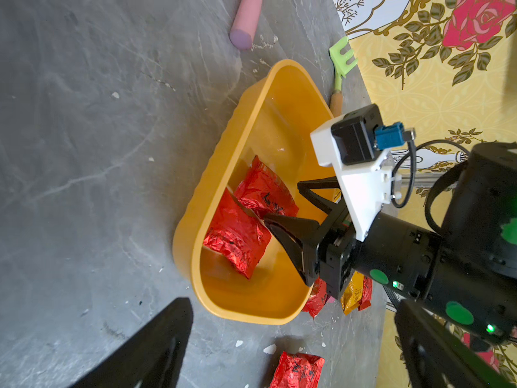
The separation between the fingertips and the wooden handle at (337, 96) measures 396 millimetres.
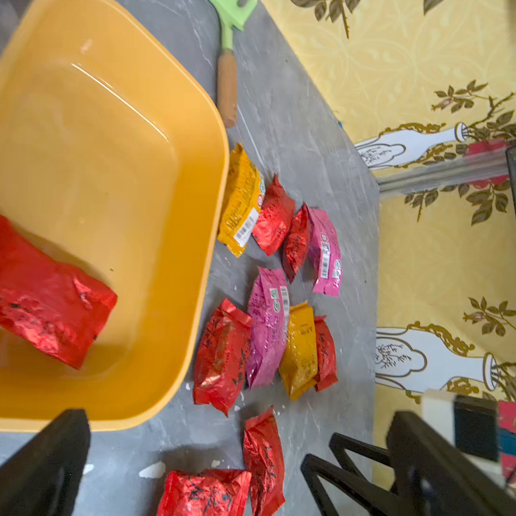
The separation between the fingertips and the pink bag at (270, 301) measures 274 millimetres.
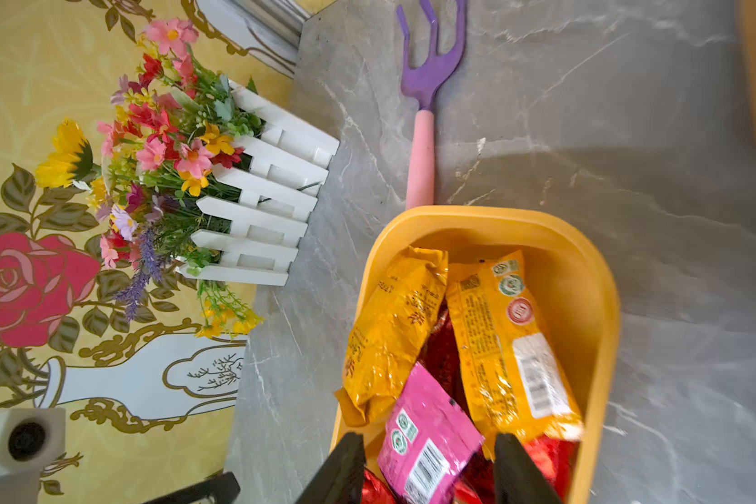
The separation between the fingertips and the yellow sachet at (518, 393) measures 83 millimetres.
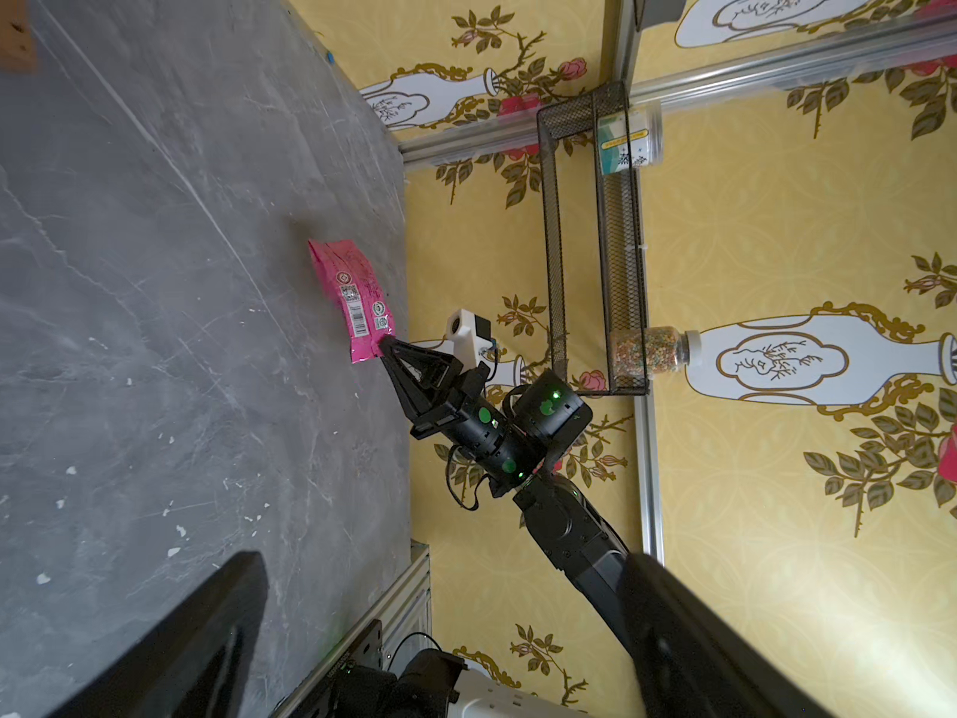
The separation between the fingertips and the pink tea bag at (343, 267) measures 346 millimetres.
